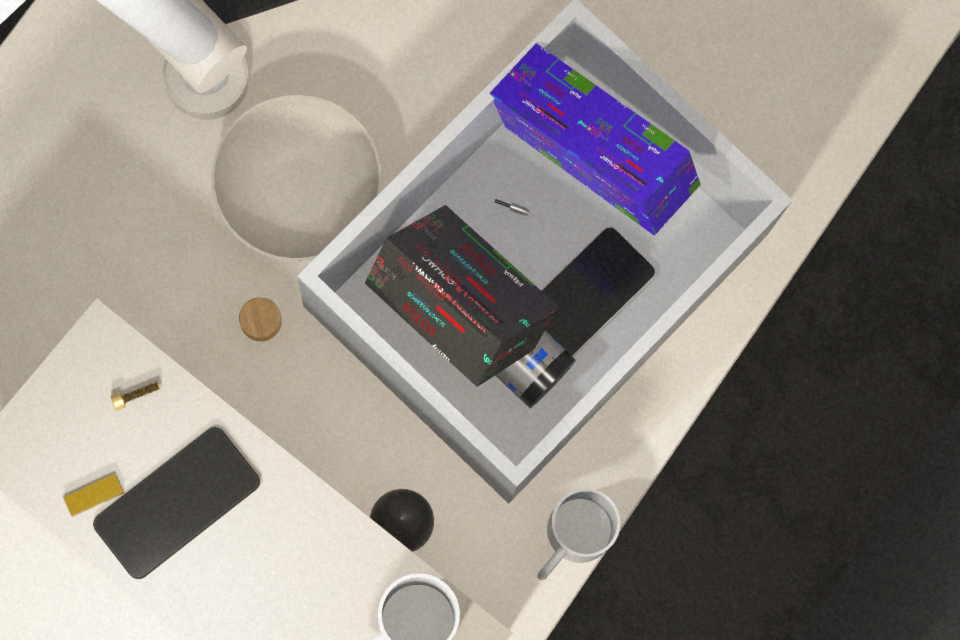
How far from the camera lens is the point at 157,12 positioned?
88.68 inches

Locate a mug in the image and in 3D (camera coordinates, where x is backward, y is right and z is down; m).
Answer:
(581, 528), at (-2.589, 0.106, 0.217)

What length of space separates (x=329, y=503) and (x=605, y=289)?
1.570 feet

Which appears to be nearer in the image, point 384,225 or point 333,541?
point 333,541

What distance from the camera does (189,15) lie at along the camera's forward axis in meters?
2.36

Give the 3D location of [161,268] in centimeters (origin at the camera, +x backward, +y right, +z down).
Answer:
(-262.5, -33.6, -5.4)

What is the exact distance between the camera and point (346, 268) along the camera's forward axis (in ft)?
8.41

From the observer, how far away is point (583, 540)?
101.84 inches

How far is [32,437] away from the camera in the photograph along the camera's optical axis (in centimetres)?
228.8

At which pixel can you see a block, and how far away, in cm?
(93, 495), 227.0 cm

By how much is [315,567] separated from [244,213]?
491 mm

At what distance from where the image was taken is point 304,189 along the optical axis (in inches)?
103.97

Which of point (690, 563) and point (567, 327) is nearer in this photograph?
point (567, 327)

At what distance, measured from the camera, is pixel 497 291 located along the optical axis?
246.3 cm

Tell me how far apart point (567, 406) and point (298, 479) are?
417 mm

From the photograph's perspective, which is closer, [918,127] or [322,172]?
[322,172]

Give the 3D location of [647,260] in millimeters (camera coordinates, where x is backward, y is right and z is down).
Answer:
(-2633, 177, -63)

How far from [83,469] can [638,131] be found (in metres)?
0.63

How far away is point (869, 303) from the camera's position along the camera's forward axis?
3.61m
